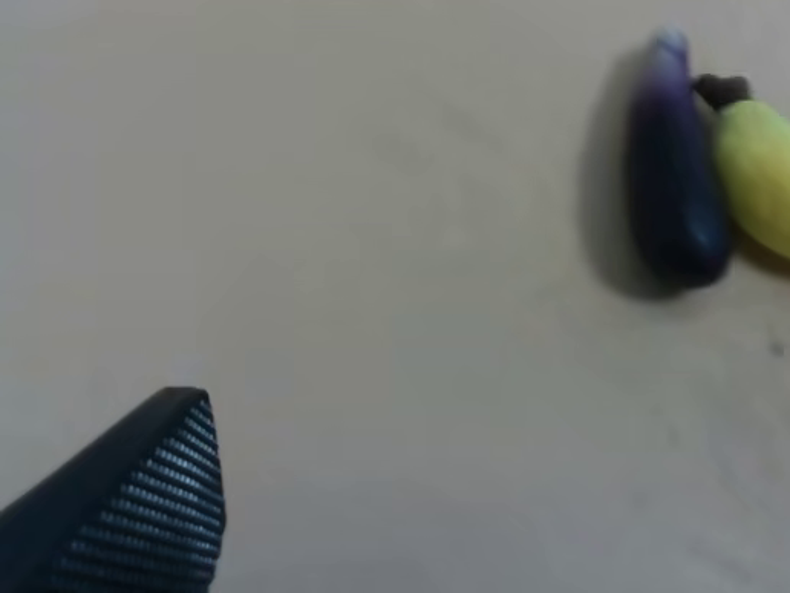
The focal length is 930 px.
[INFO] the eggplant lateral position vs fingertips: Right: 0.078 m
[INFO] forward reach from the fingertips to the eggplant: 0.278 m
